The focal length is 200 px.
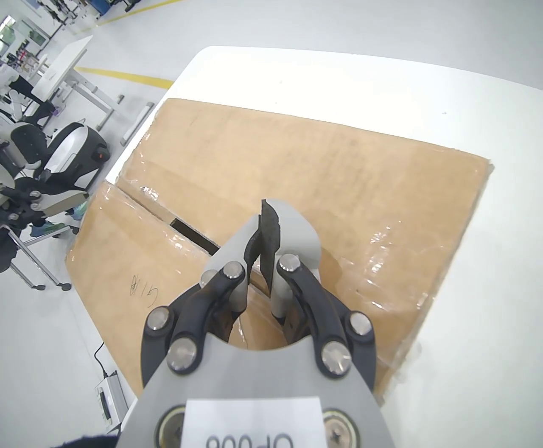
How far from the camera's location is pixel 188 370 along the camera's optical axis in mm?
54

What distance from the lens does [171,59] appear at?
1999 mm

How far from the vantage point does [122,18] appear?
339.7cm

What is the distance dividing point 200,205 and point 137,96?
2551mm

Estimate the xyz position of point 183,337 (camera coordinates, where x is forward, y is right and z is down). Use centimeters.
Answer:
(6.2, -2.5, 3.7)

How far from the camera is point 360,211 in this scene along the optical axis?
0.409 feet

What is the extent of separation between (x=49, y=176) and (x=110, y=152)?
520 millimetres

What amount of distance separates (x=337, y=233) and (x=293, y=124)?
0.293ft

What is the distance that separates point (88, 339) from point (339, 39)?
8.080 ft

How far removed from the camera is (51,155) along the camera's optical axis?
156.5 centimetres

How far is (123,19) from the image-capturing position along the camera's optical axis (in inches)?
132.11

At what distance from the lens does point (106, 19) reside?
12.566ft

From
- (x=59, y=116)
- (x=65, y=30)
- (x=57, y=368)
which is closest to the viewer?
(x=57, y=368)

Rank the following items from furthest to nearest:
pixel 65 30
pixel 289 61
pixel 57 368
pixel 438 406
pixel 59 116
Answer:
pixel 65 30 → pixel 59 116 → pixel 57 368 → pixel 289 61 → pixel 438 406

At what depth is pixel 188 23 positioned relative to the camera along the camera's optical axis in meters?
2.137

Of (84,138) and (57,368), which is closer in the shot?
(57,368)

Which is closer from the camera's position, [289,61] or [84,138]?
[289,61]

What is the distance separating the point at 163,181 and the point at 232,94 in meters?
0.365

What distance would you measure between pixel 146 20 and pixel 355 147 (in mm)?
4328

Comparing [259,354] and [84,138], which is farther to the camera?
[84,138]

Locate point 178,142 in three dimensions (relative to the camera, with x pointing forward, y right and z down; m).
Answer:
(0.202, -0.086, -0.073)

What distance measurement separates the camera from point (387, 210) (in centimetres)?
11.8

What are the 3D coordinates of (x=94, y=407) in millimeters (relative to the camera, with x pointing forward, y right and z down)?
(1024, -957, 1079)
